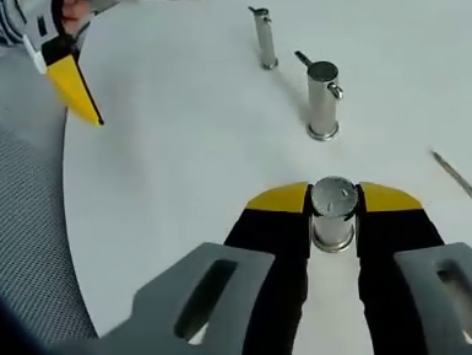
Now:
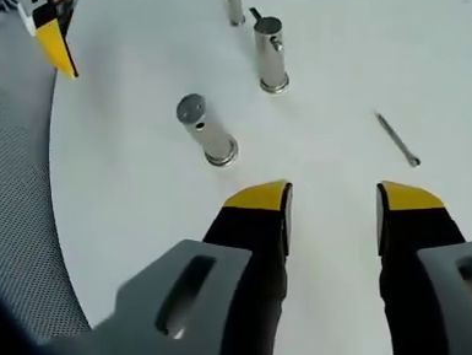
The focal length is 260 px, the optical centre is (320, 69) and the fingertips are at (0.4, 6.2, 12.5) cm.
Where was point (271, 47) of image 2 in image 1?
[330, 94]
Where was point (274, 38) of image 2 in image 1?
[331, 85]
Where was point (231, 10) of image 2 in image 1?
[262, 52]
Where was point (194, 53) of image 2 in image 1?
[225, 99]
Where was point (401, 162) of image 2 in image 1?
[460, 195]
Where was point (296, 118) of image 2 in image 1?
[350, 164]
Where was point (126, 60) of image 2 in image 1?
[147, 103]
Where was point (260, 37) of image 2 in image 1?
[313, 84]
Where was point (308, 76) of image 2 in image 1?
[355, 119]
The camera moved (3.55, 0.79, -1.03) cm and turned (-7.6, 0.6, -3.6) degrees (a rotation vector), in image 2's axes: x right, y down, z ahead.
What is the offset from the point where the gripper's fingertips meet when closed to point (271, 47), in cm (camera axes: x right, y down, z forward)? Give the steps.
Match in image 1: (330, 94)
Lens distortion: small
Without the rotation = (330, 94) rotated by (7.6, -0.6, 3.6) degrees = (327, 60)
Shift in x = 327 - 271 = 56 px
Pixels from centre = 327 - 320 = 7 px
Depth = (focal length · move right - pixels from centre · move ahead) / shift = (260 · 3.55 - 7 · (-1.03)) / 56 = (923 - (-7.21)) / 56 = 930.21 / 56 = 16.6 cm
Right of the camera = (x - centre x) · depth / focal length = (271 - 320) · 16.6 / 260 = -3.1 cm
Down from the camera = (y - centre y) · depth / focal length = (47 - 69) · 16.6 / 260 = -1.4 cm
Offset = (right, down, depth) - fingertips = (-3.1, -1.4, 16.6) - (0.4, 6.2, 12.5) = (-3.5, -7.6, 4.1) cm
Would closing now pinch that exact spot? no
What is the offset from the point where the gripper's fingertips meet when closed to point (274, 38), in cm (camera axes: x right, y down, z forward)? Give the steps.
Match in image 1: (331, 85)
Lens distortion: small
Without the rotation = (331, 85) rotated by (7.6, -0.6, 3.6) degrees = (328, 51)
Shift in x = 328 - 274 = 54 px
Pixels from centre = 328 - 320 = 8 px
Depth = (focal length · move right - pixels from centre · move ahead) / shift = (260 · 3.55 - 8 · (-1.03)) / 54 = (923 - (-8.24)) / 54 = 931.24 / 54 = 17.2 cm
Right of the camera = (x - centre x) · depth / focal length = (274 - 320) · 17.2 / 260 = -3.0 cm
Down from the camera = (y - centre y) · depth / focal length = (38 - 69) · 17.2 / 260 = -2.1 cm
Offset = (right, down, depth) - fingertips = (-3.0, -2.1, 17.2) - (0.4, 6.2, 12.5) = (-3.4, -8.3, 4.7) cm
Would closing now pinch that exact spot? no
